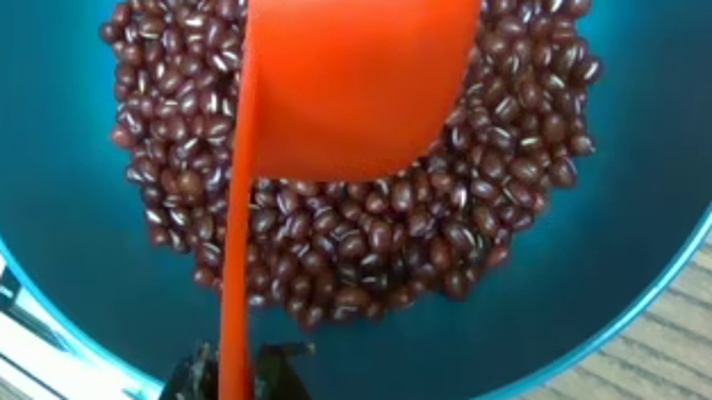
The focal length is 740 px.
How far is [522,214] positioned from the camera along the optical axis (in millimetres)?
188

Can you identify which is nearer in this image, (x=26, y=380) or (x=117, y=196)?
(x=117, y=196)

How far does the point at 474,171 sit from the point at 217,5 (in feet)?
0.265

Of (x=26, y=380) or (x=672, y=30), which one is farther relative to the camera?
(x=26, y=380)

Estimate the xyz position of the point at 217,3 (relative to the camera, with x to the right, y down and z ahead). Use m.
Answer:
(-0.038, -0.054, 0.196)

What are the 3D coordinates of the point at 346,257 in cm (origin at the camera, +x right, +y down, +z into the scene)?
(-0.3, 1.4, 18.4)

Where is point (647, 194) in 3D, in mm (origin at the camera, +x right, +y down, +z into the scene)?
(59, -2, 161)

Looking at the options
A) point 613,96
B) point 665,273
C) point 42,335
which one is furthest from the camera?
point 42,335

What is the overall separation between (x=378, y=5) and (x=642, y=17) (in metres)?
0.114

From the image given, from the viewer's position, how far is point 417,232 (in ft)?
0.603

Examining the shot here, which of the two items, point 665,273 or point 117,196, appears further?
point 117,196

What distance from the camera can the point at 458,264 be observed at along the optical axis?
18.8 cm

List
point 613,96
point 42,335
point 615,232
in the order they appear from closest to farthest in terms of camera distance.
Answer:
point 615,232
point 613,96
point 42,335

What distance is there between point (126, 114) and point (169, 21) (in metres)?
0.030

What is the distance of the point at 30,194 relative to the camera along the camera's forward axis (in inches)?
6.36

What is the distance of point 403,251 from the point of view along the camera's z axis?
0.185 metres

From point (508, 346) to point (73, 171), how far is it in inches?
4.30

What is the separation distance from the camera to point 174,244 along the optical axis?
19.0 centimetres

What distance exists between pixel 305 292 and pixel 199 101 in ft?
0.184

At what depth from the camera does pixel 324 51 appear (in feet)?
0.271

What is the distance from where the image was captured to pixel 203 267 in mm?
186

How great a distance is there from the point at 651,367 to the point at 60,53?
0.640ft

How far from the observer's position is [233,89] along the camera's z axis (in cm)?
19.0
